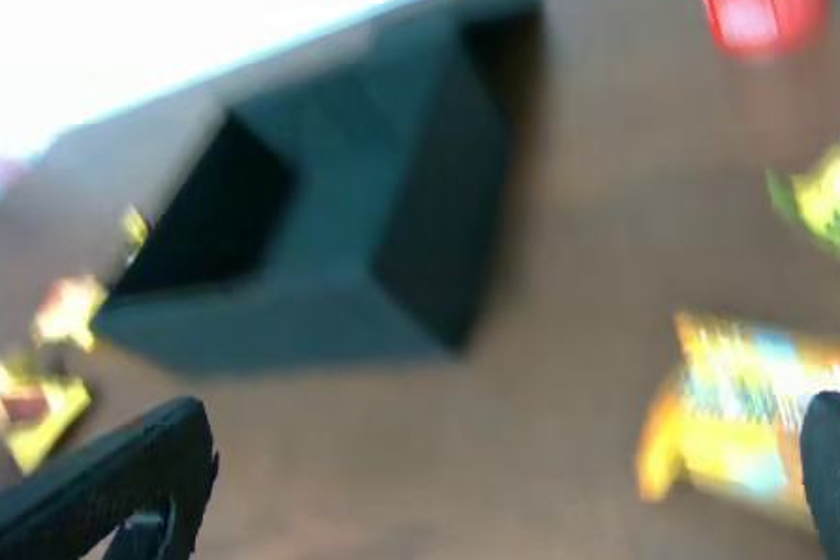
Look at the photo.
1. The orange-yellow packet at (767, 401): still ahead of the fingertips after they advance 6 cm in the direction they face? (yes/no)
yes
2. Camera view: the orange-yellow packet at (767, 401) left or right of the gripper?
right
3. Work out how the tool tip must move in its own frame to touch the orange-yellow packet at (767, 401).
right 8.8 cm; down 6.5 cm; forward 8.5 cm
